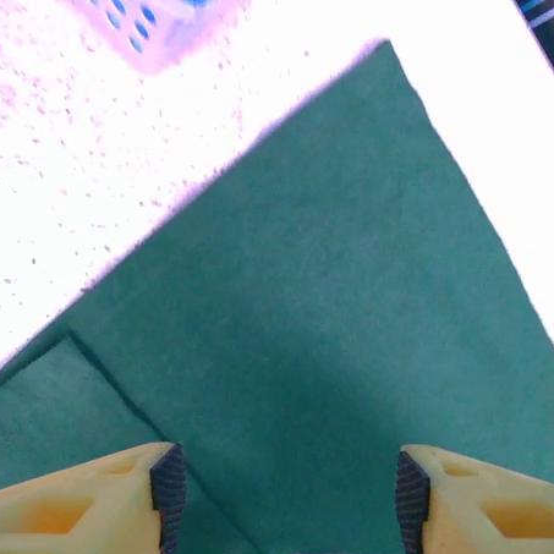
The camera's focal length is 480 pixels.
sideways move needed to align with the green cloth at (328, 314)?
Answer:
For the green cloth at (328, 314): 2.7 cm to the right.
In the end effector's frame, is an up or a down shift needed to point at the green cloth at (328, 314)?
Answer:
In the gripper frame, pointing straight at the green cloth at (328, 314) requires the gripper to move down.
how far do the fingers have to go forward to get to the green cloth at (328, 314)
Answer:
That'd be 22.1 cm.
